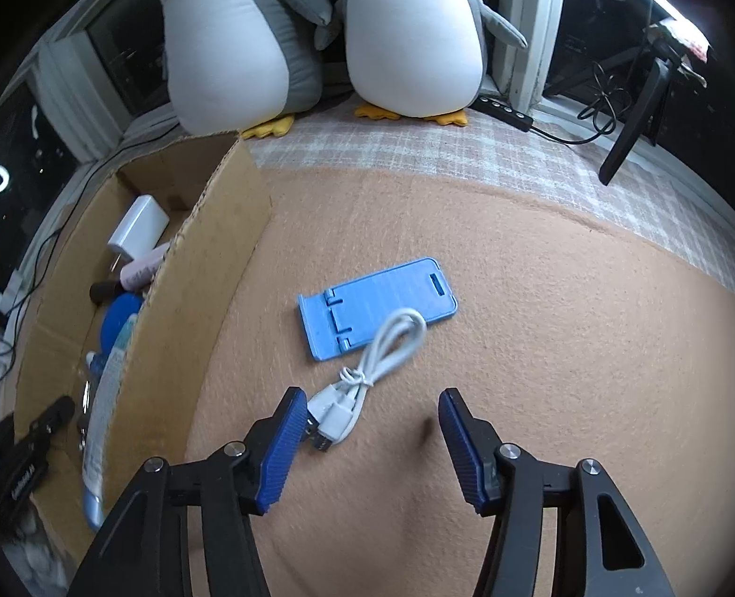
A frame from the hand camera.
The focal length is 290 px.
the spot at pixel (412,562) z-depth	9.4 cm
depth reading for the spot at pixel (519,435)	11.6 cm
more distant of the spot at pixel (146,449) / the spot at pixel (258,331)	The spot at pixel (258,331)
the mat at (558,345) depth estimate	13.3 cm
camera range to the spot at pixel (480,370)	13.3 cm
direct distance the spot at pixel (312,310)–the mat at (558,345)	13.6 cm
